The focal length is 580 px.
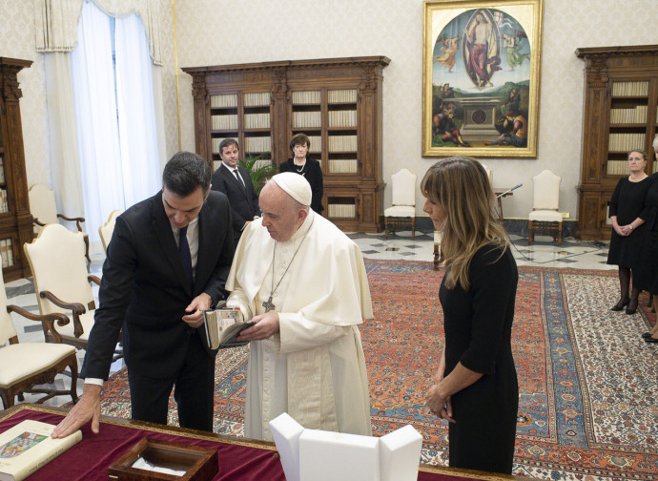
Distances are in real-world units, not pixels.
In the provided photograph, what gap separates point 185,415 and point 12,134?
714 centimetres

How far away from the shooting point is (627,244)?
6.18m

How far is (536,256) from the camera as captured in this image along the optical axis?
945 centimetres

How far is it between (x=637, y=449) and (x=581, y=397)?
31.0 inches

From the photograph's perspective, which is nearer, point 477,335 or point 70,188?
point 477,335

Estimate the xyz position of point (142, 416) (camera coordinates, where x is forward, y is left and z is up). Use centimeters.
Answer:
(246, 79, -74)

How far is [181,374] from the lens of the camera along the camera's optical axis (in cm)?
255

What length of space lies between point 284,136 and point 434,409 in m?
10.4

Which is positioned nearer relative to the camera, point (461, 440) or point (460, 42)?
point (461, 440)

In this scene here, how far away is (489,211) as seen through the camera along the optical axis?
2.02m

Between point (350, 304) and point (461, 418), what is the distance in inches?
23.6

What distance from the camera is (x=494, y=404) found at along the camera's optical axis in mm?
2066

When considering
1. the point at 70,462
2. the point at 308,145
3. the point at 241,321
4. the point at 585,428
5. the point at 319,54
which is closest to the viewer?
the point at 70,462

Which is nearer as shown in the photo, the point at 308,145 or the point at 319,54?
the point at 308,145

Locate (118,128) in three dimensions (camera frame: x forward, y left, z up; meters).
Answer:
(11.05, 3.99, 2.13)

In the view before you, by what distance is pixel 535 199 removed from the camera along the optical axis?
36.2 ft

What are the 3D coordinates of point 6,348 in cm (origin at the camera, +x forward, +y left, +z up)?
(402, 223, -75)

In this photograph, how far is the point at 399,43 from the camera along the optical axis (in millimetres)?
11758

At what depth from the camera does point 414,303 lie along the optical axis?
22.3 feet

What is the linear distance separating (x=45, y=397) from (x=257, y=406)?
2.45 metres

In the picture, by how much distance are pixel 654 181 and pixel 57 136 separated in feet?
28.1

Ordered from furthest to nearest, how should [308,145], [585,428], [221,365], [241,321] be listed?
[308,145] > [221,365] > [585,428] > [241,321]

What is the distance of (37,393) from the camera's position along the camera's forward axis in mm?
4473
